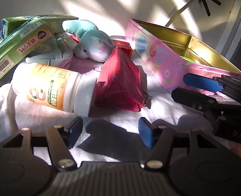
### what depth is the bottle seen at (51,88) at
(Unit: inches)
6 inches

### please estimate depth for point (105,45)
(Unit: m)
0.26 meters

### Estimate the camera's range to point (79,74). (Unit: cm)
17 centimeters

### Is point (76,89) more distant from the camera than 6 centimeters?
yes

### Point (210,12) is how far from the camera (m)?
0.50 meters

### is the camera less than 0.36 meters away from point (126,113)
yes

